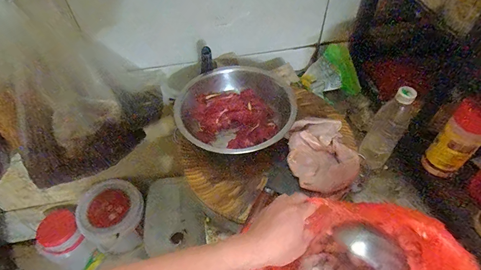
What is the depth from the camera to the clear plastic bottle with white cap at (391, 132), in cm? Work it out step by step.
Edges: (411, 87), (363, 165)
Physical size across the line of sight ≈ 19.6 cm
Apparent size = √((411 - 363)² + (165 - 87)²) = 92 px
Focal length ≈ 300 px
Depth = focal length × physical size / apparent size = 300 × 19.6 / 92 = 63.9 cm
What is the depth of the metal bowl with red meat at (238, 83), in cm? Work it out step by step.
Edges: (173, 110), (297, 110)
Physical size across the line of sight ≈ 28.0 cm
Apparent size = 297 - 173 = 124 px
Depth = focal length × physical size / apparent size = 300 × 28.0 / 124 = 67.7 cm
